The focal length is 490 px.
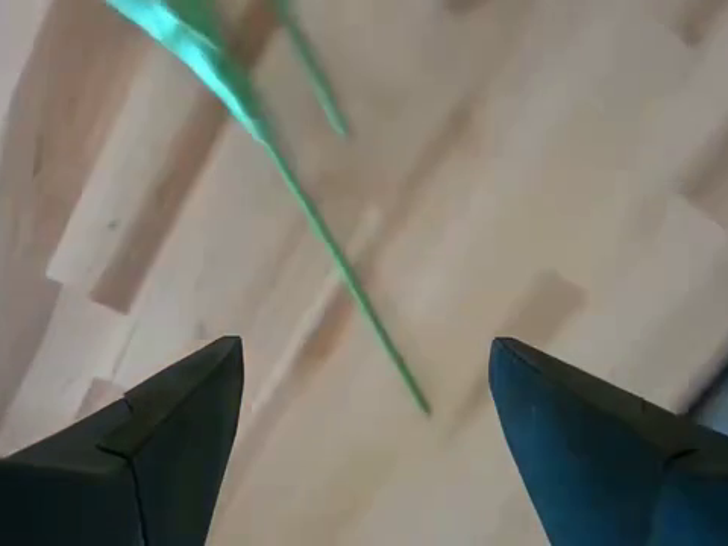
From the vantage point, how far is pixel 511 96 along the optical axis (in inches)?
10.17

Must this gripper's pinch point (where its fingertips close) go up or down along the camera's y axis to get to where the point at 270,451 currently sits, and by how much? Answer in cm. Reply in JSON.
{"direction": "down", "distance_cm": 8.9}

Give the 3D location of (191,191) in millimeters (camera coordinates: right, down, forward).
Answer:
(-88, -41, 244)

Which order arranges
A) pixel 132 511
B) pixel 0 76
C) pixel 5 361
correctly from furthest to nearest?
pixel 5 361
pixel 0 76
pixel 132 511

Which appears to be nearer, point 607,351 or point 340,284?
point 340,284

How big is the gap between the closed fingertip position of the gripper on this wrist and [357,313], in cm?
17.0

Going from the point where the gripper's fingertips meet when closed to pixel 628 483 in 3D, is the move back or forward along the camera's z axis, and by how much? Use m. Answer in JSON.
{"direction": "back", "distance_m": 0.042}

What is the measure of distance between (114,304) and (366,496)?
0.198 metres

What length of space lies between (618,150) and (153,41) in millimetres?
246

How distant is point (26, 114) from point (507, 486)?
356 millimetres

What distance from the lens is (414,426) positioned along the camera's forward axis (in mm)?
309

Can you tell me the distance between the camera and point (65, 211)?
235 mm

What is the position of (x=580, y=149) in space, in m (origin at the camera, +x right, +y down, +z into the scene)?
(0.116, -0.067, 0.274)

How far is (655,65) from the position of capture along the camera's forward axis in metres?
0.267

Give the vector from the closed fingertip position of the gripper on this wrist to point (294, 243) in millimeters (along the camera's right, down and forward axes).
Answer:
(-39, -36, 151)

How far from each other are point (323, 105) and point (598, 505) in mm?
213

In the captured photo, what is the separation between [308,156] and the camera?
249mm

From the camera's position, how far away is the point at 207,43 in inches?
8.84

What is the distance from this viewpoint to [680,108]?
0.276 metres

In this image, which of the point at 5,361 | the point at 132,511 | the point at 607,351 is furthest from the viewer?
the point at 607,351

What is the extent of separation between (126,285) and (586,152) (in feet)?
0.844

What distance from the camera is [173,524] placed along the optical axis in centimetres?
6.8

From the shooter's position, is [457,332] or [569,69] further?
[457,332]

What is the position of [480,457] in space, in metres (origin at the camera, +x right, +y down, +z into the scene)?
(0.075, 0.120, 0.324)

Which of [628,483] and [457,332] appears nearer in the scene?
[628,483]

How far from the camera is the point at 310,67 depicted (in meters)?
0.237

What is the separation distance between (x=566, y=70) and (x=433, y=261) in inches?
4.68
